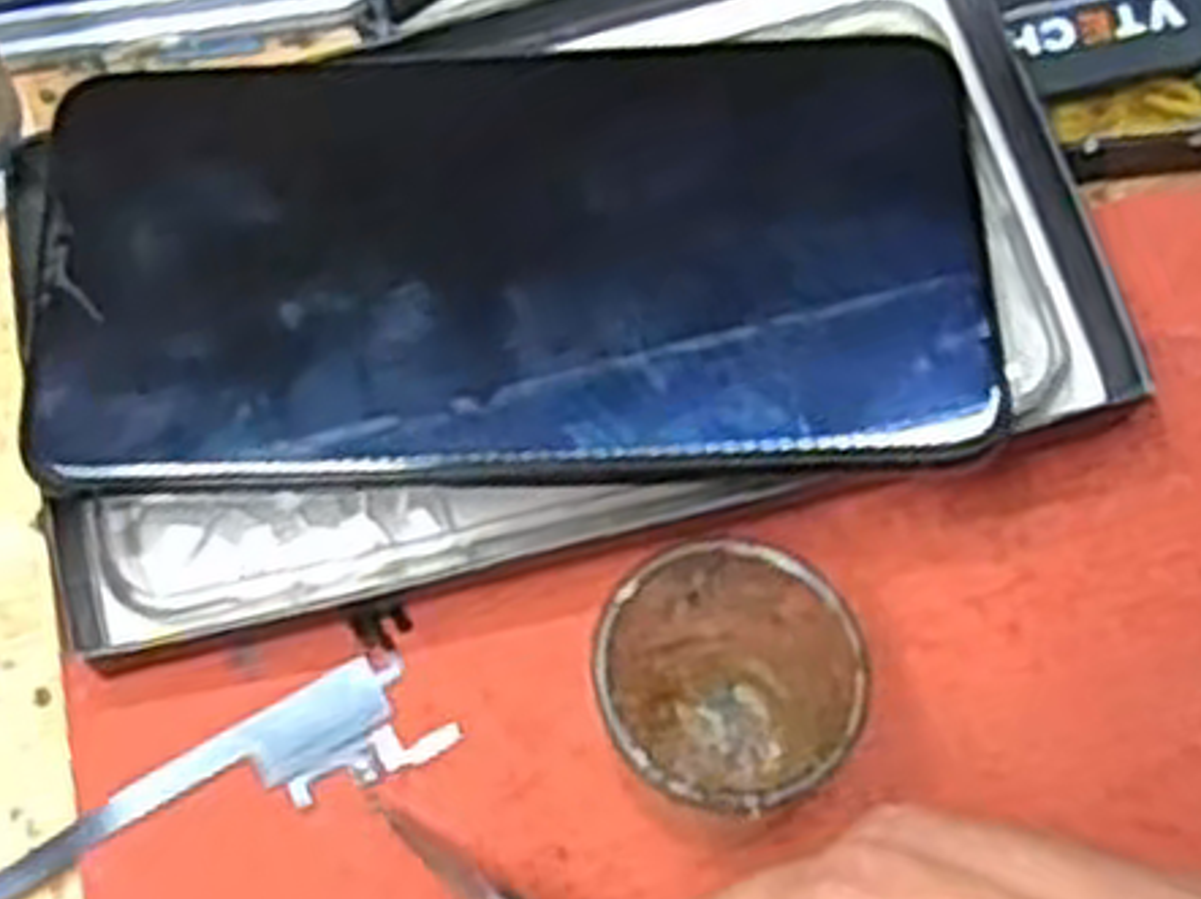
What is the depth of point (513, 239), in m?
0.307
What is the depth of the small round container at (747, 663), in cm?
28.1
